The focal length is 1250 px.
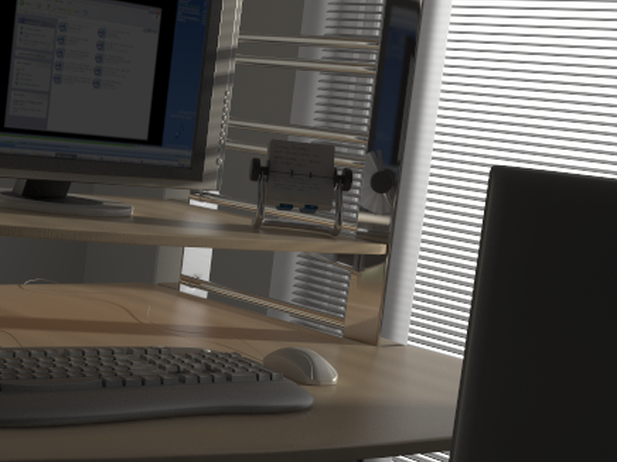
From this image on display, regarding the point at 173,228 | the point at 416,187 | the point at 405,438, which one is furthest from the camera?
the point at 416,187

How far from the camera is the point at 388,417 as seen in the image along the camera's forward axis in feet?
4.79

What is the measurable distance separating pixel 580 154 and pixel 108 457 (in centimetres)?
194

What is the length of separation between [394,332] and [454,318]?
1.03m

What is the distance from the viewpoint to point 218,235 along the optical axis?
1.73m

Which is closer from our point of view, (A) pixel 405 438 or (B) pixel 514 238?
(B) pixel 514 238

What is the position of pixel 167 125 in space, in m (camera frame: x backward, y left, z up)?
(-1.87, 0.21, 0.16)

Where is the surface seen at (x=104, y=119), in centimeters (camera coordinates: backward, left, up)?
(-179, 29, 16)

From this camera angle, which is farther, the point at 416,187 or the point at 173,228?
the point at 416,187

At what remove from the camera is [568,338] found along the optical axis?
2.81 feet

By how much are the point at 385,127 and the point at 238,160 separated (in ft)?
4.89

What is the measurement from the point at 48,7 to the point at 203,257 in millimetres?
689

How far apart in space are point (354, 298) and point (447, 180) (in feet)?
4.04

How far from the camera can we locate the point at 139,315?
75.6 inches

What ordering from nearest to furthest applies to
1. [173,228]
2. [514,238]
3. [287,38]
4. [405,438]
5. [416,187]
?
1. [514,238]
2. [405,438]
3. [173,228]
4. [416,187]
5. [287,38]

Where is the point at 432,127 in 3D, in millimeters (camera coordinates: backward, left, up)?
(-1941, -189, 158)

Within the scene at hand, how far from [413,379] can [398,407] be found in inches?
7.4

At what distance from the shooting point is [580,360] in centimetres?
85

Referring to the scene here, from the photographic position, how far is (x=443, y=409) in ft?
5.06

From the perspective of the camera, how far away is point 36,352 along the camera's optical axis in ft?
4.68

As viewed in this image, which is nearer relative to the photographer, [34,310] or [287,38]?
[34,310]

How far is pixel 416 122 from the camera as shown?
1.91m

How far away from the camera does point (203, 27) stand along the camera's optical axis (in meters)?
1.89
